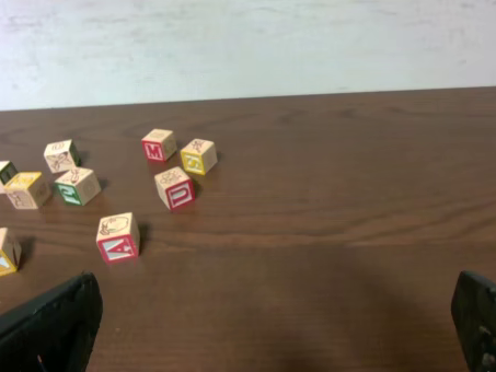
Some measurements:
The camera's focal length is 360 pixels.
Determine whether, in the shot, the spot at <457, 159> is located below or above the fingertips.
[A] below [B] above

B

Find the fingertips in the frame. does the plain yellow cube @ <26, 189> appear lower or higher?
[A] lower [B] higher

B

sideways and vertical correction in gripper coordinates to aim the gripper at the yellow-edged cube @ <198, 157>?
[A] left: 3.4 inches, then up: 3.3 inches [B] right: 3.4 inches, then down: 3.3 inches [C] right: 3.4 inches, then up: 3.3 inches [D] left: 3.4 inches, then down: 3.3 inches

D

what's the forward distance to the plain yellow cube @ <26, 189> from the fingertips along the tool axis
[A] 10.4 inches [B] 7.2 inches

A

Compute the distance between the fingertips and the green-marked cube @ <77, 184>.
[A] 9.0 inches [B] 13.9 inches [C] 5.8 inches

B

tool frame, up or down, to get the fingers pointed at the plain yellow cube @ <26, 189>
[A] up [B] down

B

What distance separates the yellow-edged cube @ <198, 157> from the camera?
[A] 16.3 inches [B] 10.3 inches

A

